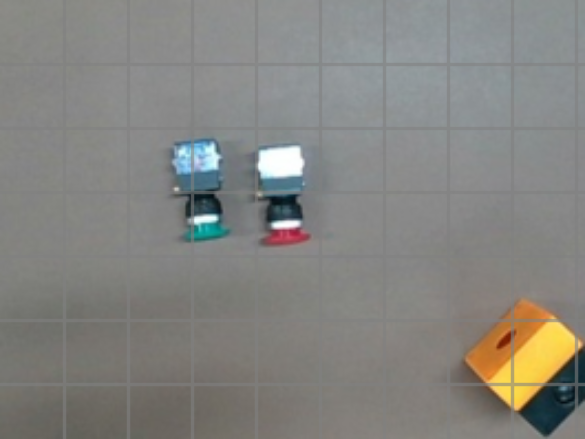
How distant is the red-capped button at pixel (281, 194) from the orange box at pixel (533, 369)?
Approx. 24 centimeters.

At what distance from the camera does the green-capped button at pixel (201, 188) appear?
Approx. 60 centimeters.

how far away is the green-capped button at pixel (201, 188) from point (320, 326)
Approx. 15 centimeters.

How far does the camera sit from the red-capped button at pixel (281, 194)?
Approx. 60 centimeters.

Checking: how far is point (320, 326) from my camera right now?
Approx. 64 centimeters.

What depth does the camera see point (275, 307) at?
Approx. 64 centimeters.

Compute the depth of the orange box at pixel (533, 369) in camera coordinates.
Approx. 57 centimeters.

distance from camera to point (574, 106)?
Approx. 63 centimeters.

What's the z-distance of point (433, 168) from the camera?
Approx. 63 centimeters.

